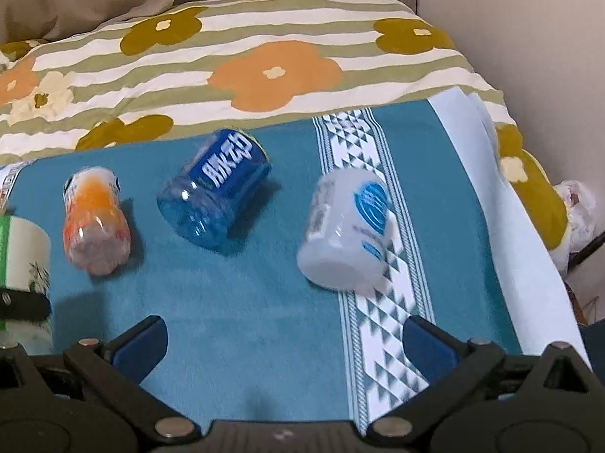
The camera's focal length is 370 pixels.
1. Give me a length estimate for the blue cup at (215, 193). Measure in cm.
Approx. 10 cm.
2. In this picture, how far from the camera is the white cup at (344, 230)? Measure in cm.
Approx. 24 cm.
3. The floral striped quilt at (227, 51) or the orange cup at (96, 220): which one is farther away from the camera?
The floral striped quilt.
4. Estimate the blue cup at (215, 193)'s real width, not how big it looks in the image. Measure in cm.
Approx. 6 cm.
5. How much distance lies between the blue cup at (215, 193) and the orange cup at (96, 220), point to point? Measure in cm.
Approx. 10 cm.
6. What is the depth value of the blue cup at (215, 193)? Measure in cm.
Approx. 27 cm.
7. Estimate depth: the teal cloth at (257, 324). Measure in cm.
Approx. 27 cm.
